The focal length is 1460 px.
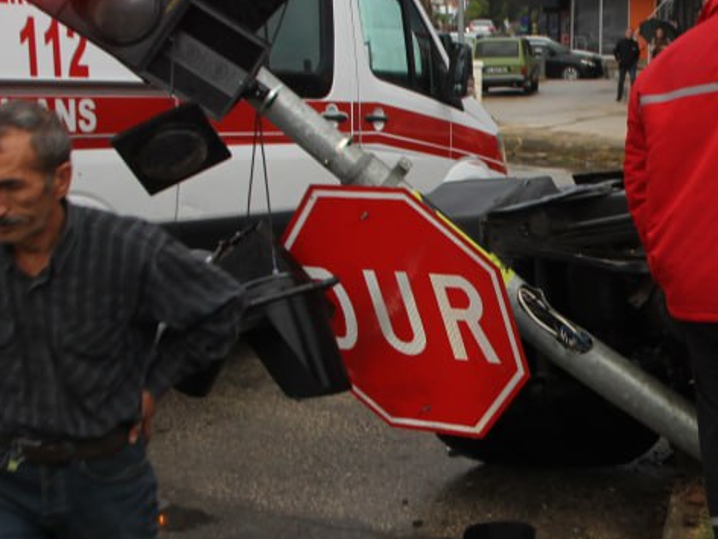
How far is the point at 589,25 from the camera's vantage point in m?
77.7

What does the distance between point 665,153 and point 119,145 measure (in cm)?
138

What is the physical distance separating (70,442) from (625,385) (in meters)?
1.92

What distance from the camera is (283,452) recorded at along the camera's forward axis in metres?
6.39

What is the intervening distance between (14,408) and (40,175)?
0.48 metres

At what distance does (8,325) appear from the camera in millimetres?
3133

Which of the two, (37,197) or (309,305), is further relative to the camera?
(309,305)

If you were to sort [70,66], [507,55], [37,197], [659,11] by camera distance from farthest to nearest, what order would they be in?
[507,55] → [659,11] → [70,66] → [37,197]

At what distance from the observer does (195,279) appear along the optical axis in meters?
3.19

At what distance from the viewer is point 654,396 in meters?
4.50

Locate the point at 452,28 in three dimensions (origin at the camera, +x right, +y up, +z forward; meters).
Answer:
(4.23, 11.01, 66.42)

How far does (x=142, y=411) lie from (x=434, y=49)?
6.15m

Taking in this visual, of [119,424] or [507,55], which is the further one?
[507,55]

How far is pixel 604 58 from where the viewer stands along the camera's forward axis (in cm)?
5918

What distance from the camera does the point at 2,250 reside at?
316cm

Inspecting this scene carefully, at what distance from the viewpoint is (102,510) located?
3.22 m

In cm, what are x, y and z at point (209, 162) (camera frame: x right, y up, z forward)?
(-39, 29, 398)

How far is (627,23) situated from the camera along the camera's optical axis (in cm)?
6727

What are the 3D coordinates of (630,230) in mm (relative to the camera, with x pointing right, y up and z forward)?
(884, 123, 4713)

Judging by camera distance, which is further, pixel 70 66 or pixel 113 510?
pixel 70 66

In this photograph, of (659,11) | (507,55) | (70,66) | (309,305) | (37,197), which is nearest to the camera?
(37,197)

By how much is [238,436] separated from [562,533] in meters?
2.00

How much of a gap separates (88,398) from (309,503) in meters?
2.63
